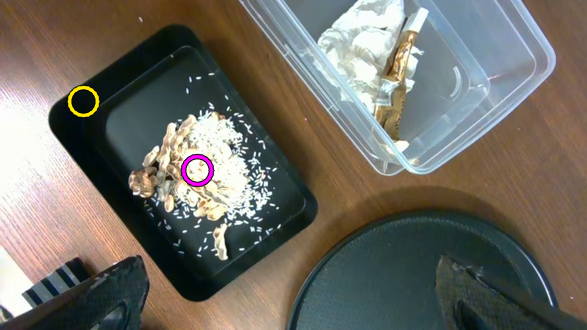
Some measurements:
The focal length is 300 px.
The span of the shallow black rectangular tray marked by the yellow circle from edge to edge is 191 mm.
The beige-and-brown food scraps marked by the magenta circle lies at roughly 361 mm from the camera.
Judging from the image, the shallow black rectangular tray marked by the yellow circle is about 282 mm long.
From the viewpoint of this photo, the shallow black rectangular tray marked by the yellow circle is 339 mm away.
